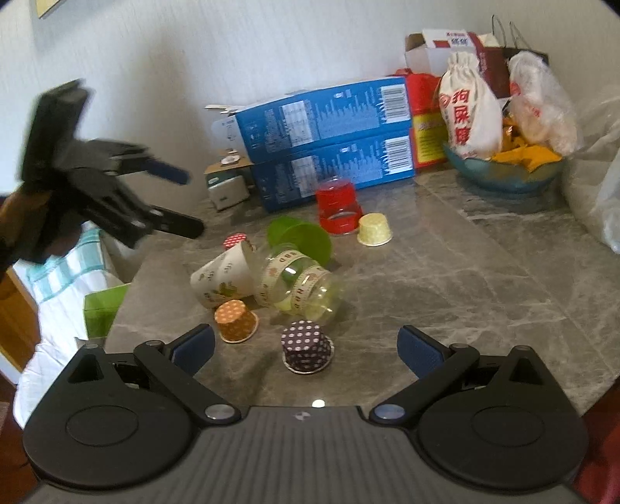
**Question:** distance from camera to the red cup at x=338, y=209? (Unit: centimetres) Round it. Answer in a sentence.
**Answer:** The camera sees the red cup at x=338, y=209 at a depth of 40 cm.

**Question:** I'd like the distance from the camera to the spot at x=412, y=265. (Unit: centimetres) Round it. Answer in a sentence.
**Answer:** The range from the camera to the spot at x=412, y=265 is 33 cm.

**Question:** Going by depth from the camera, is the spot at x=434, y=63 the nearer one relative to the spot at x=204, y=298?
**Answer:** No

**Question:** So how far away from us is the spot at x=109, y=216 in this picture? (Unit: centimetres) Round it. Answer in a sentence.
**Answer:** Measured from the camera, the spot at x=109, y=216 is 17 cm away.

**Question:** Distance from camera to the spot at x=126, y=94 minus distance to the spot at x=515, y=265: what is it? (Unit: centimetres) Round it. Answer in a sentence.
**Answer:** Along the optical axis, the spot at x=126, y=94 lies beyond the spot at x=515, y=265 by 29 cm.

